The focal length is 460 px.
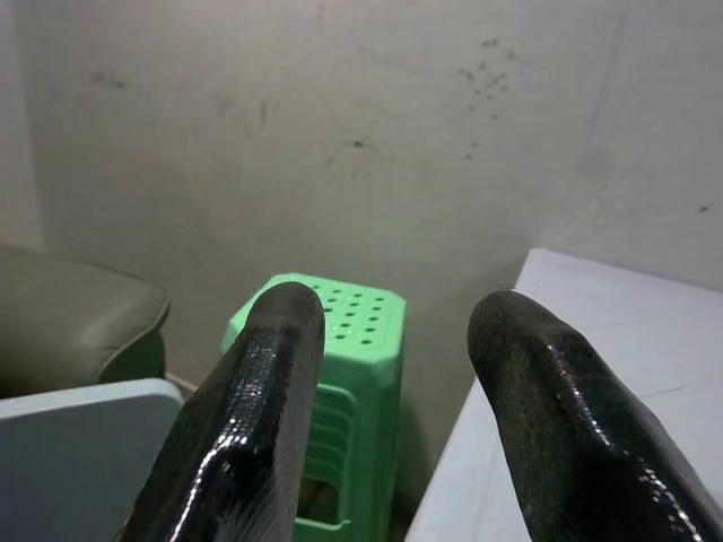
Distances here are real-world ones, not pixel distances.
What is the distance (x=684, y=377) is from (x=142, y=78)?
3.708 feet

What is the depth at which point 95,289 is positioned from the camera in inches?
31.92

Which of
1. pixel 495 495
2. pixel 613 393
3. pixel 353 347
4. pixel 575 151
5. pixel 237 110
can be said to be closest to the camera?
pixel 613 393

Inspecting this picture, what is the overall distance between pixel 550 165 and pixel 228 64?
66.4cm

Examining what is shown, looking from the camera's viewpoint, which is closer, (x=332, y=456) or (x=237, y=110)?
(x=332, y=456)

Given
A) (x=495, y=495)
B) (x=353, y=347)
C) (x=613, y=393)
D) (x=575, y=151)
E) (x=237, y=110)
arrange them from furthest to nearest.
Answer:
(x=237, y=110)
(x=575, y=151)
(x=353, y=347)
(x=495, y=495)
(x=613, y=393)

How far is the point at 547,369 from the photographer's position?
6.9cm

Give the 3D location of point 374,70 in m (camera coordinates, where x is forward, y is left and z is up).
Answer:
(0.842, -0.018, 0.376)

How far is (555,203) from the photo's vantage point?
82.0 cm

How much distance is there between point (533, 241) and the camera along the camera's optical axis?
83.9 cm

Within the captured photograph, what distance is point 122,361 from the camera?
2.390 feet

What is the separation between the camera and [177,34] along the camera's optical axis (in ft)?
3.118

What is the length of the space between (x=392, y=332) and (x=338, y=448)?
0.190 metres

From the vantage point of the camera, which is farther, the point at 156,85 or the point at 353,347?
the point at 156,85

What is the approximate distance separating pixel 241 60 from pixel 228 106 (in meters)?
0.096

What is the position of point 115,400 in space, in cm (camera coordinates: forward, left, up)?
(40.0, 22.0, -11.3)

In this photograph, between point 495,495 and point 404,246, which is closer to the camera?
point 495,495

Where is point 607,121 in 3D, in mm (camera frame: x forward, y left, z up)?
(760, -408, 255)

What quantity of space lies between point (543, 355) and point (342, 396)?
0.594 meters

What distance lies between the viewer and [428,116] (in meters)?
0.836

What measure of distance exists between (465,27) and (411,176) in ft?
0.894

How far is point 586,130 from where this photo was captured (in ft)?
2.534

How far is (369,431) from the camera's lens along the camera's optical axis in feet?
2.171
